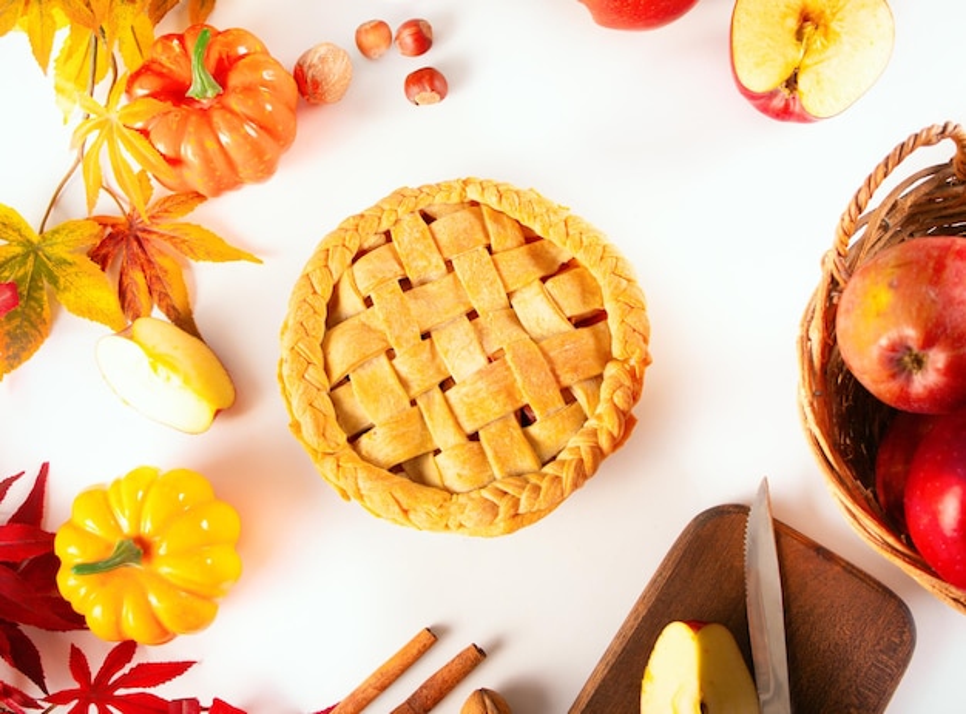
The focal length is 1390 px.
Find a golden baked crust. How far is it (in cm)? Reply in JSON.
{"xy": [462, 355], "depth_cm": 63.6}
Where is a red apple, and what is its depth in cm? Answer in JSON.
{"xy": [898, 463], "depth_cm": 58.6}
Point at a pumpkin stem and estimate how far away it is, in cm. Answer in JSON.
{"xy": [201, 70], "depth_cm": 67.3}
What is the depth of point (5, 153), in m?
0.750
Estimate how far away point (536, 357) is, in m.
0.629
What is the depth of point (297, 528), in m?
0.683
